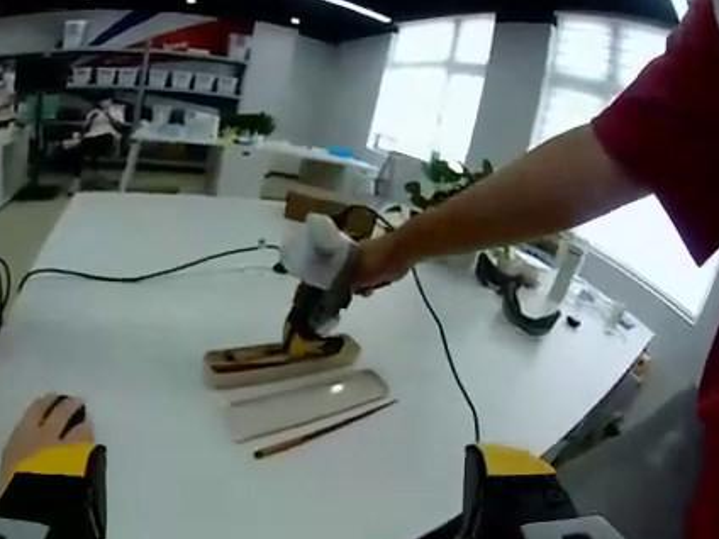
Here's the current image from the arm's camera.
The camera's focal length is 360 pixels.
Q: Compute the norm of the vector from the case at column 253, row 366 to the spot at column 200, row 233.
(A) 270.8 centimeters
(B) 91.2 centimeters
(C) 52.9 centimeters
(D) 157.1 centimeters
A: C
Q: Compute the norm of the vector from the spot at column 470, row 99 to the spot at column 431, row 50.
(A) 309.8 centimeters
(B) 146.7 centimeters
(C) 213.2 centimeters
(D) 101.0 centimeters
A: D
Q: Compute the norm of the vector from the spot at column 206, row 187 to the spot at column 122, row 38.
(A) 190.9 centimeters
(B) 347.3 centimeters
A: B
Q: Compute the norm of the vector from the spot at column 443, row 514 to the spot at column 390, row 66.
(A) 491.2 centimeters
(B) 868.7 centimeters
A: A
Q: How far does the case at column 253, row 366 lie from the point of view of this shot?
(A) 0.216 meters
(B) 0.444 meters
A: B
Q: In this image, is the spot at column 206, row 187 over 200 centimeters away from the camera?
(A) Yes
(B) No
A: A
